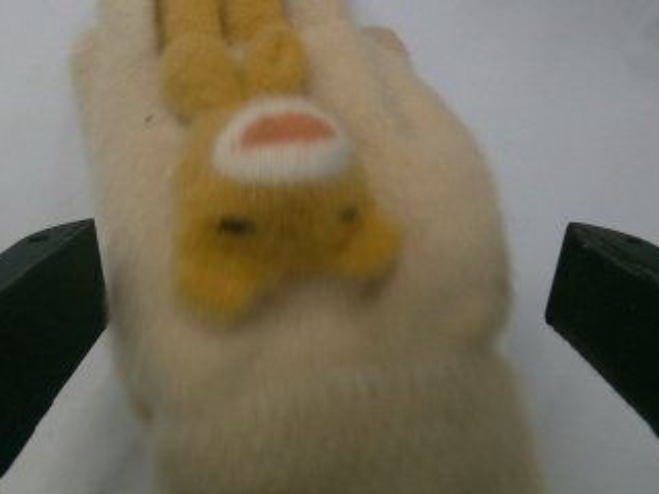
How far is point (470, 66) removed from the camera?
0.159 meters

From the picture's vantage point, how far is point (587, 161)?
15.3 cm

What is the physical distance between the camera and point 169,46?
0.377ft

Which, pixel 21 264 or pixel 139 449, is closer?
pixel 21 264

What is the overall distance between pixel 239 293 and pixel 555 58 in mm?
145

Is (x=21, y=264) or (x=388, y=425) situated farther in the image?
(x=388, y=425)

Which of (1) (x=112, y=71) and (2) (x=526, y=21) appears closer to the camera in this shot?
(1) (x=112, y=71)

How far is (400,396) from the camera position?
0.083 m

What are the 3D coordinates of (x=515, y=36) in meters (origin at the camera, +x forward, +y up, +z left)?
(0.165, 0.076, -0.067)

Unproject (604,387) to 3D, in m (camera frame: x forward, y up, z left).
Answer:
(0.132, -0.040, -0.078)

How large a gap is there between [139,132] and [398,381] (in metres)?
0.080

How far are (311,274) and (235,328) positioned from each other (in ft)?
0.061

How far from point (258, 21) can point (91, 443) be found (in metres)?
0.124

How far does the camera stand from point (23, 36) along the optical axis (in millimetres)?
147

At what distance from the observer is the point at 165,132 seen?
10.3cm

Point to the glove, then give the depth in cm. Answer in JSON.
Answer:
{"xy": [305, 309], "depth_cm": 8.8}

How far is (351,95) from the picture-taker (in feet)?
0.372

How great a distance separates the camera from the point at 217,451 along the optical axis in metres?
0.078
